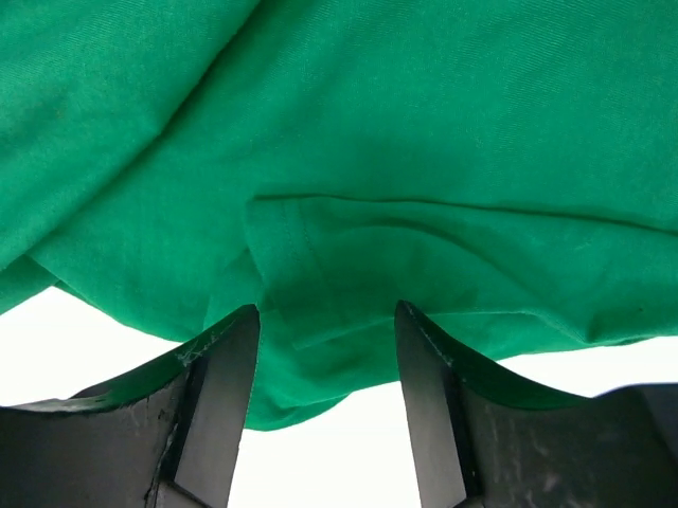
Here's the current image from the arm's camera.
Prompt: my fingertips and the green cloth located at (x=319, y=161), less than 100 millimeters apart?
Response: yes

